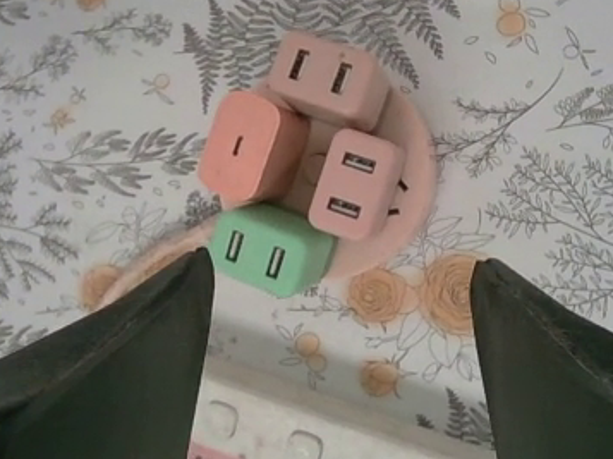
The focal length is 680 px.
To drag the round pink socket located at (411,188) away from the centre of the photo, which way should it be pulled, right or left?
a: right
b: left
a
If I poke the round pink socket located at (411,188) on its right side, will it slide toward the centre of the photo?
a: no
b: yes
b
